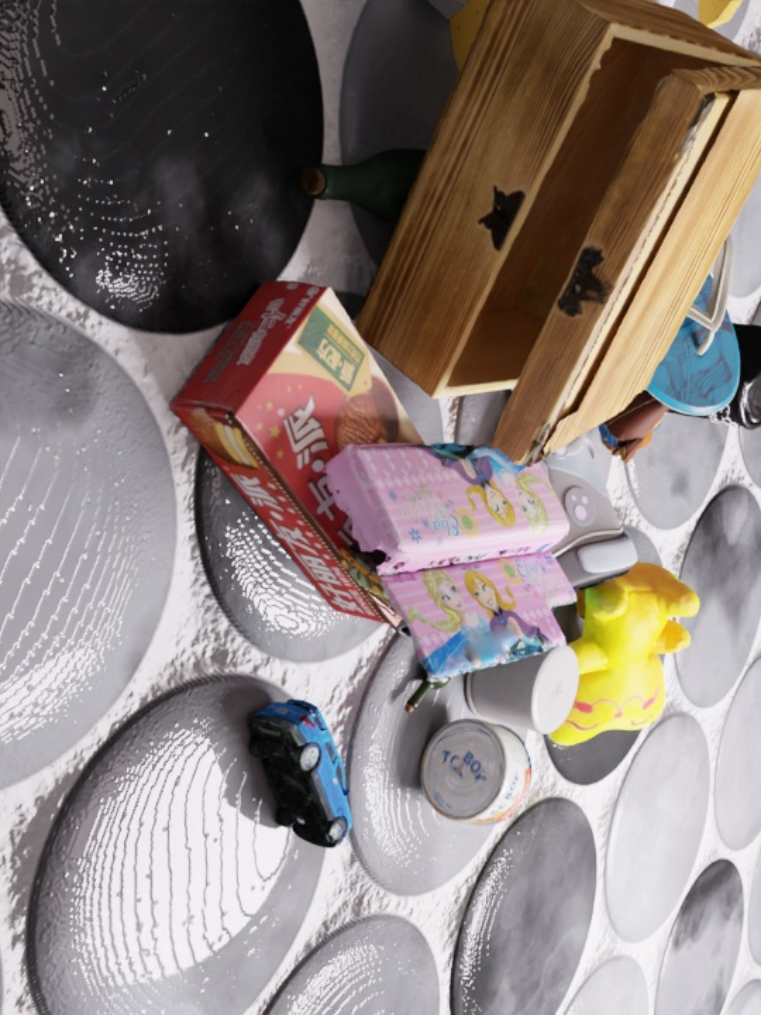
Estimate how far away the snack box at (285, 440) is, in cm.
88.6
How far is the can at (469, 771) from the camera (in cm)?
107.2
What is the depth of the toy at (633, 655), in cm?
122.1
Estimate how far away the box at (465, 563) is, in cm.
89.1
